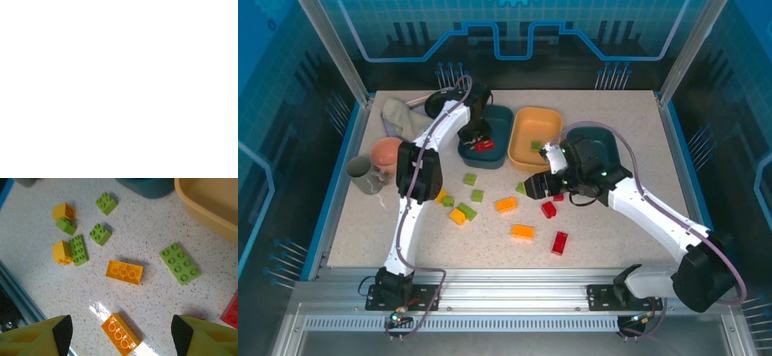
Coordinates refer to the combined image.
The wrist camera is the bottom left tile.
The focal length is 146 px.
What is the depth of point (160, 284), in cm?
23.9
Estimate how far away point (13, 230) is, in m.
0.445
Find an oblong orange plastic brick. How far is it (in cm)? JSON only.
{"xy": [119, 335], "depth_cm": 23.3}
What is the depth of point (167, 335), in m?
0.223
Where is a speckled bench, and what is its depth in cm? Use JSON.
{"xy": [156, 300], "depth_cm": 23.8}
